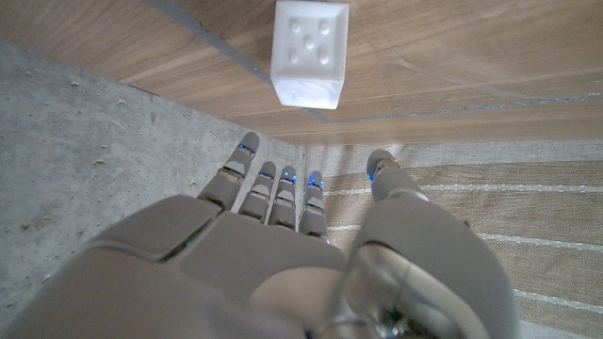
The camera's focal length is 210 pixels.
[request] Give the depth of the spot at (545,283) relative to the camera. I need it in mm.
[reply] Around 442 mm.
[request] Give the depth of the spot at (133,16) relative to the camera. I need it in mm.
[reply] Around 171 mm.
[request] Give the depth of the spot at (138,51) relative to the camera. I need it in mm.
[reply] Around 221 mm.
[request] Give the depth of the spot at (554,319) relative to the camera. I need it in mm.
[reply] Around 434 mm.
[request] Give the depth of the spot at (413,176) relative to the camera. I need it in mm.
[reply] Around 579 mm.
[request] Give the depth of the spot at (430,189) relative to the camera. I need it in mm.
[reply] Around 558 mm.
